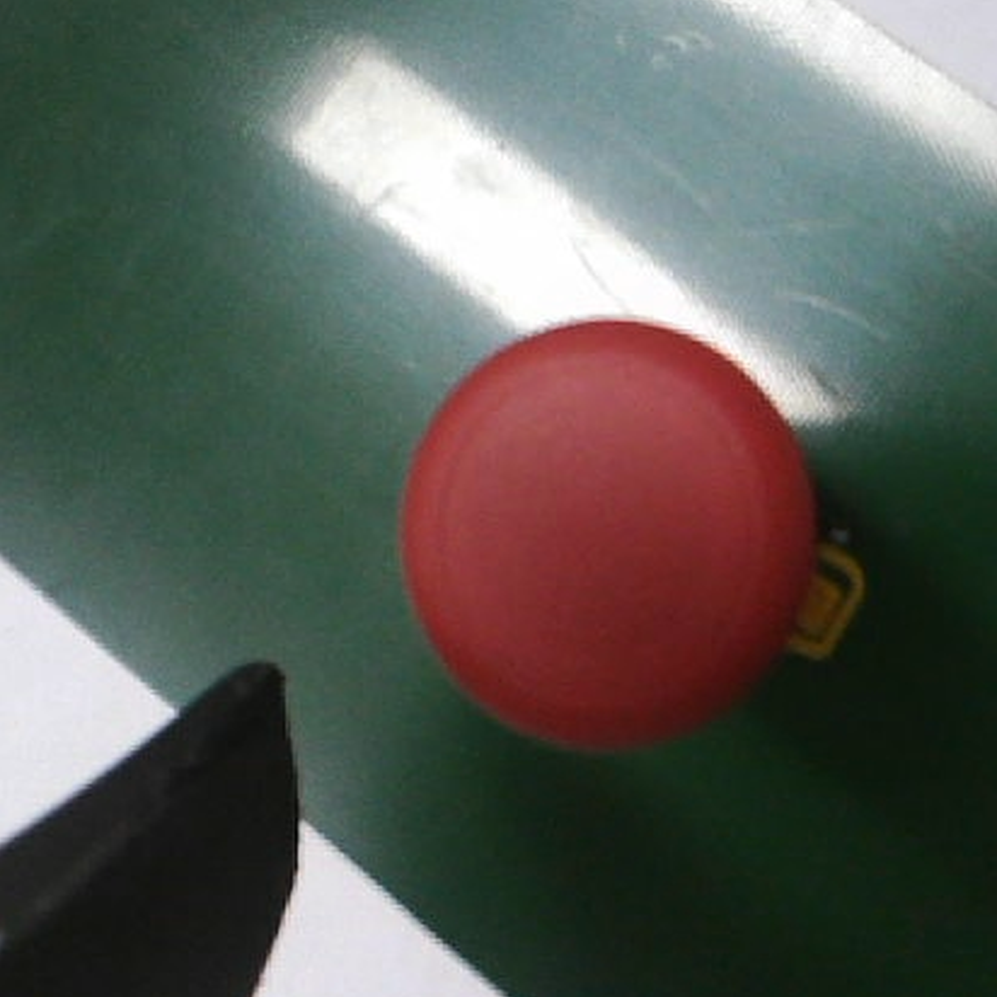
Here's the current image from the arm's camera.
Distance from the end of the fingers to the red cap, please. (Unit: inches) 0.9 inches
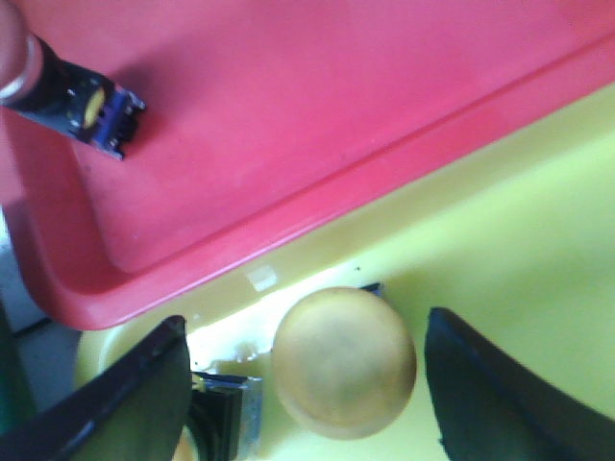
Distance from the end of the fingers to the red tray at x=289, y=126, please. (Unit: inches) 4.8 inches
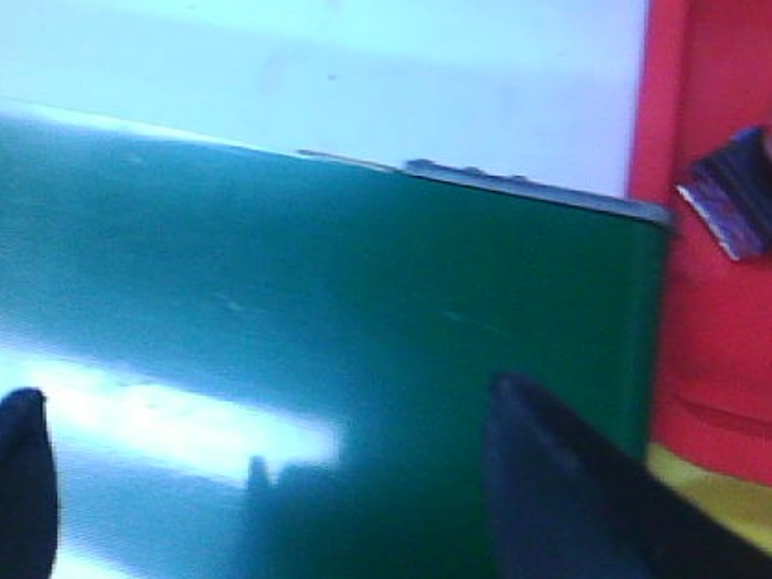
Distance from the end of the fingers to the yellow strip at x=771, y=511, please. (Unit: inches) 9.6 inches
